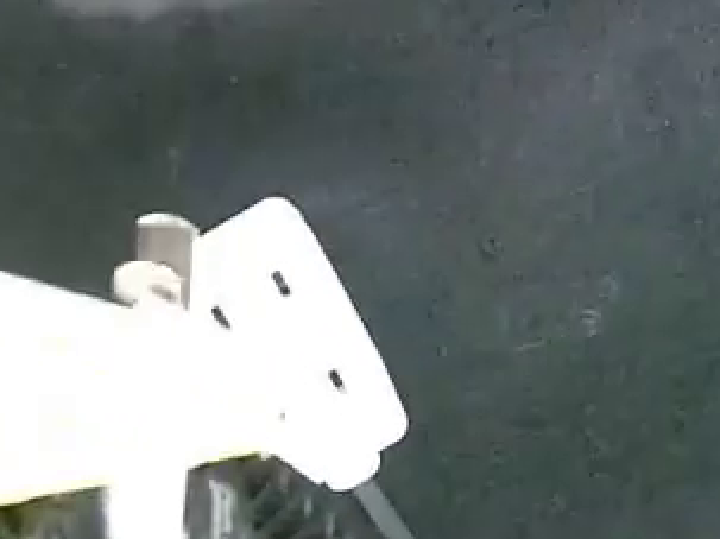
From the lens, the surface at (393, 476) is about 21.9 cm away.
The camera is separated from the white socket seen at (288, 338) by 19.1 cm.
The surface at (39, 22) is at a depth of 18.2 cm.
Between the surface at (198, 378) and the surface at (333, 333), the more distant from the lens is the surface at (333, 333).
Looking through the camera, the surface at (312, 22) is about 19.3 cm away.
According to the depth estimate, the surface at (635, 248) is 21.9 cm from the camera.
